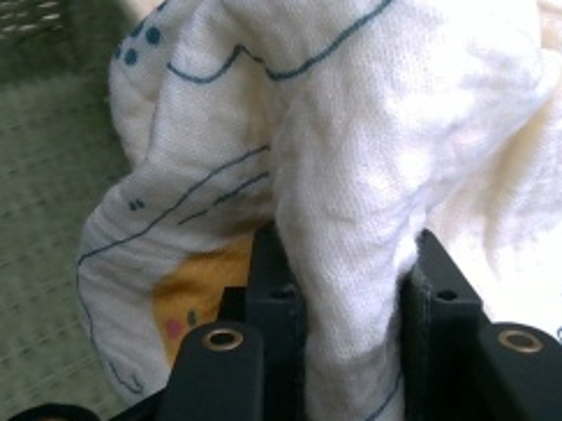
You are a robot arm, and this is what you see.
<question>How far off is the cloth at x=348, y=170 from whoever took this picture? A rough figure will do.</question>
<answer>3 inches</answer>
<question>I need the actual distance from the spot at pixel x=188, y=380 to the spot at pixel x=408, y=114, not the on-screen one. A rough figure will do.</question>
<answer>2 inches</answer>
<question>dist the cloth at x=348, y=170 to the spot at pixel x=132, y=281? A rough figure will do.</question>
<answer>3 inches</answer>
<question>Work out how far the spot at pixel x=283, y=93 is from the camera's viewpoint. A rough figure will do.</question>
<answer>3 inches</answer>
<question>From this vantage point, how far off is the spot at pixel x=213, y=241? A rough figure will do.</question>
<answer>4 inches</answer>
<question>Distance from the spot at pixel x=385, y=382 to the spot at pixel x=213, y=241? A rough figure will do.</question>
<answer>2 inches</answer>
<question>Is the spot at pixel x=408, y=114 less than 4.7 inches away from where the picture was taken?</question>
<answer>yep</answer>
